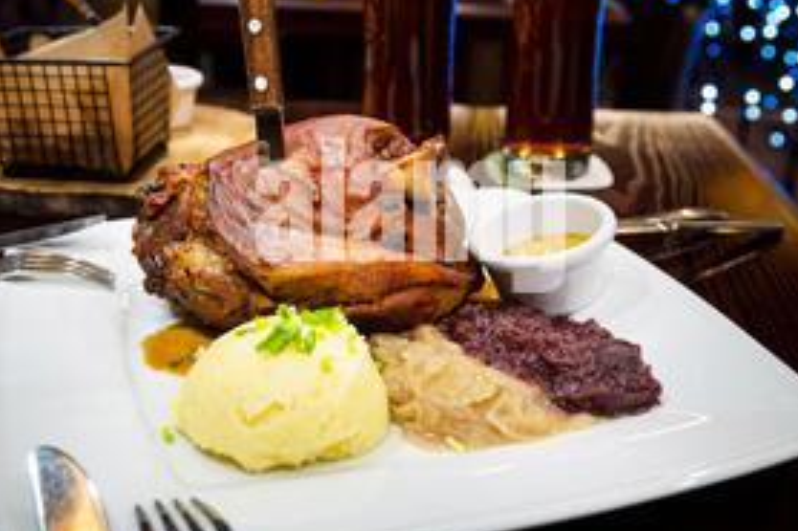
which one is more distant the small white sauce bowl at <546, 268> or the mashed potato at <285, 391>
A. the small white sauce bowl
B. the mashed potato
A
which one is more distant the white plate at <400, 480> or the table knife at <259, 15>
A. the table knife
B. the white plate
A
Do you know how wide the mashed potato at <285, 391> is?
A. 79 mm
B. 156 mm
A
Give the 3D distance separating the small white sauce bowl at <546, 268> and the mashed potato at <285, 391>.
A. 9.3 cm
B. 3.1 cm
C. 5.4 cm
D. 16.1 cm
D
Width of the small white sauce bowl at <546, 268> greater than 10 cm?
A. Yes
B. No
B
